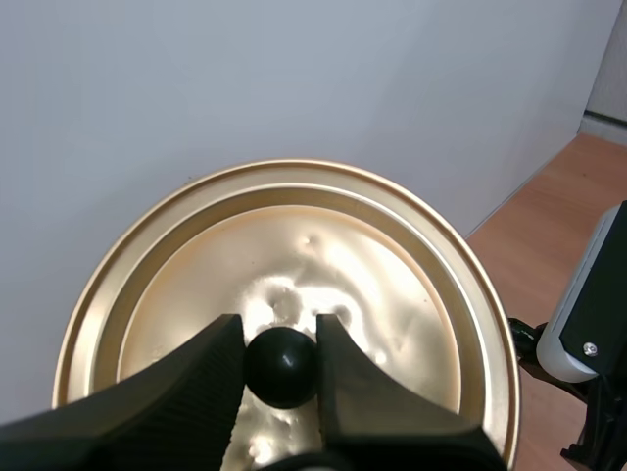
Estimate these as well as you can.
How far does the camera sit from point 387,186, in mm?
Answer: 150mm
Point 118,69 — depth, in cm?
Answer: 16.3cm
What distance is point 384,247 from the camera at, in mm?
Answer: 154mm
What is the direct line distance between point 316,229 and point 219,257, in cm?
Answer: 4.1cm
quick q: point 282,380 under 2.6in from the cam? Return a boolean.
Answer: False
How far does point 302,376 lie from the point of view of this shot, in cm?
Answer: 12.1cm
